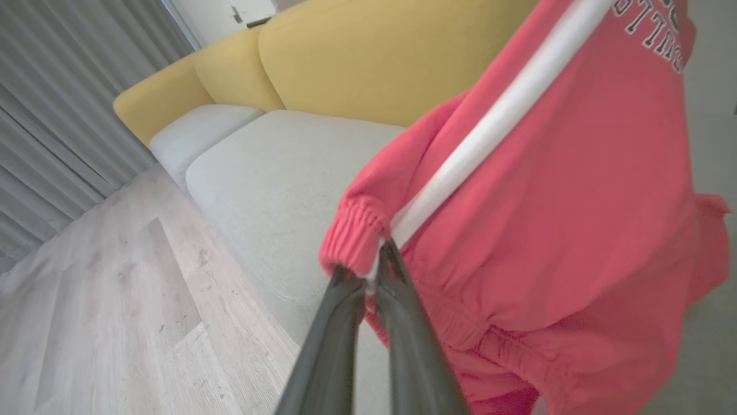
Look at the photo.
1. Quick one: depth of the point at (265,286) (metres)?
0.553m or so.
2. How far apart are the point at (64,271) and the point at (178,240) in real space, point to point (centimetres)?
About 104.2cm, straight-line.
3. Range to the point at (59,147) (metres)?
2.275m or so.
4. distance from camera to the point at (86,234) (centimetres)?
It's roughly 207.5cm from the lens.
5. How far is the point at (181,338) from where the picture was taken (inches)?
About 38.9in from the camera.
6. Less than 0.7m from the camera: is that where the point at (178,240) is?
No.
